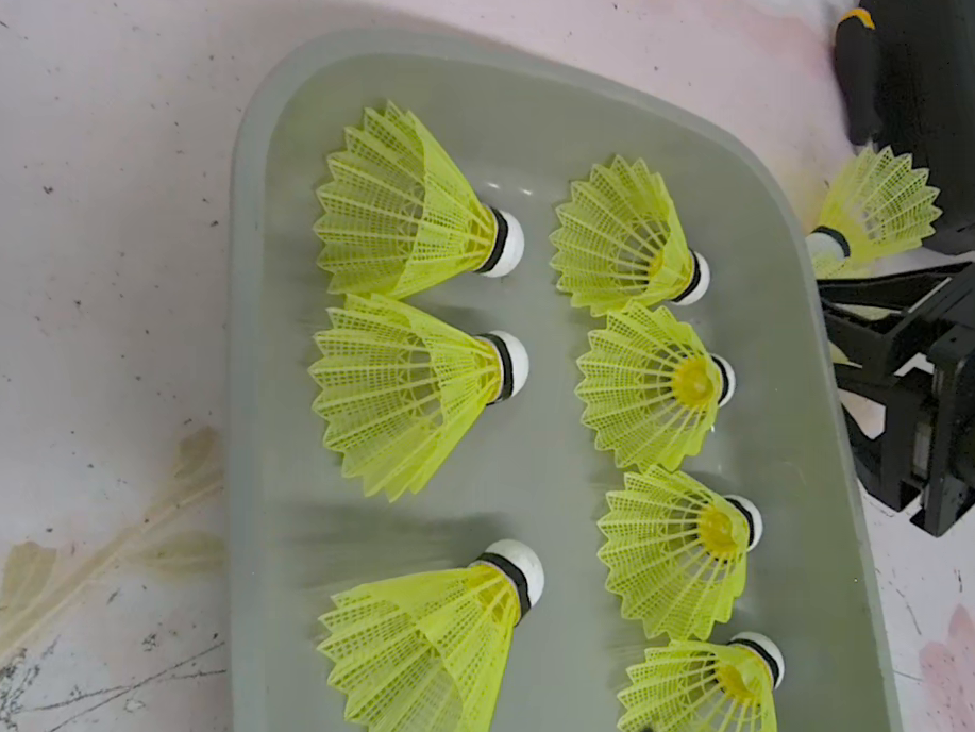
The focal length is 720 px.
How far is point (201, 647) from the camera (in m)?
0.223
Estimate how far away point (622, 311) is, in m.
0.300
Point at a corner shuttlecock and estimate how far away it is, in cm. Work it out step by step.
Pixel: (620, 248)
Edges: (558, 279), (677, 217)
Span in pixels = √((677 − 558)² + (279 − 217)²) = 134 px
Real span ≈ 5.7 cm
Depth = focal length × real span / span in pixels = 720 × 5.7 / 134 = 30.6 cm
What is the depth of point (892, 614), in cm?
40.3
